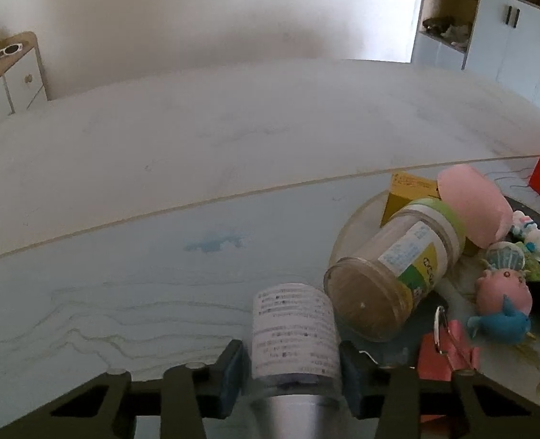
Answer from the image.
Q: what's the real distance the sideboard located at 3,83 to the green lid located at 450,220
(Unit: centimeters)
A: They're about 85.7 cm apart.
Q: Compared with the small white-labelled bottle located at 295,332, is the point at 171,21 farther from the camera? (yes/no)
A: Yes.
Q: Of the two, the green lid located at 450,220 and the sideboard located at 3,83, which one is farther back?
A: The farther one is the sideboard.
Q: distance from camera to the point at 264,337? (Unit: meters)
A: 0.118 m, roughly.
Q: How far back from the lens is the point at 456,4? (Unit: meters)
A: Its depth is about 2.196 m.
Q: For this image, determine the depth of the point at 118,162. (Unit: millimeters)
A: About 277 mm from the camera.
